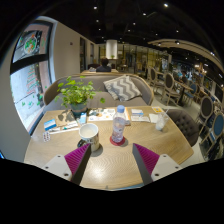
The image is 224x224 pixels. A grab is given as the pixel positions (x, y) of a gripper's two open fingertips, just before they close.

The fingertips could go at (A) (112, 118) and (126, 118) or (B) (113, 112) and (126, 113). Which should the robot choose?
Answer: B

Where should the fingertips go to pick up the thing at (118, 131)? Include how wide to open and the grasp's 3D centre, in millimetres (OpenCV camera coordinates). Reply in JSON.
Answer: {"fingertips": [[114, 113], [126, 113]], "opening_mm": 53, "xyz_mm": [33, 9, 373]}

